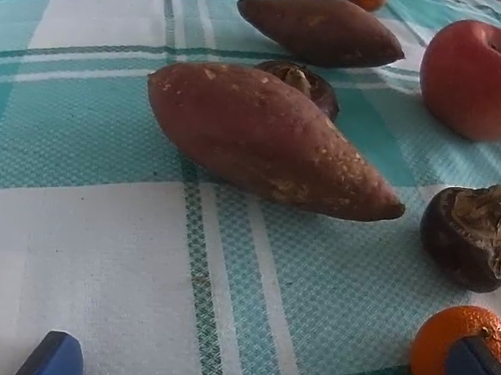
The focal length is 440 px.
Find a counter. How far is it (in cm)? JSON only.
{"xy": [124, 242], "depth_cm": 13.8}
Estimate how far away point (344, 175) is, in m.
0.140
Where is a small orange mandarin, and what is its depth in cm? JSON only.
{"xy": [437, 356], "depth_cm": 11.6}
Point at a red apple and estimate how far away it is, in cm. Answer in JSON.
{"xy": [482, 80], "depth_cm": 18.3}
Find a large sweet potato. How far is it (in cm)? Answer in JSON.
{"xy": [266, 139], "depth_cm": 13.7}
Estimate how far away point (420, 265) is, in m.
0.156
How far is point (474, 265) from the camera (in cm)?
13.9
